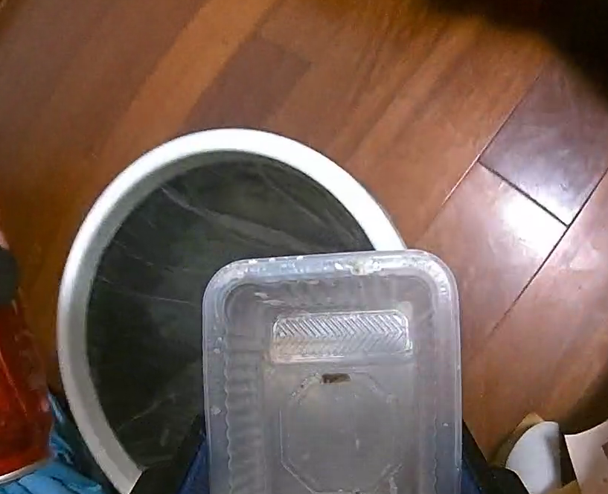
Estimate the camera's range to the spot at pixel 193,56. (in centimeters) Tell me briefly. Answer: The depth of the spot at pixel 193,56 is 63.7 cm.
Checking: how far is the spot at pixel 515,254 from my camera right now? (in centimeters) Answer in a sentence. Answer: The z-distance from the camera to the spot at pixel 515,254 is 43.9 cm.
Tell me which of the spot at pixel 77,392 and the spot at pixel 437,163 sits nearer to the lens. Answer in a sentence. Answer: In this photo, of the spot at pixel 77,392 and the spot at pixel 437,163, the one closer to the camera is the spot at pixel 77,392.
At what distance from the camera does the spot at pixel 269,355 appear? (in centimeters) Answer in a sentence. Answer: The estimated depth of the spot at pixel 269,355 from the camera is 12.5 cm.
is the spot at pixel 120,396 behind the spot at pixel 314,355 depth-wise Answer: Yes
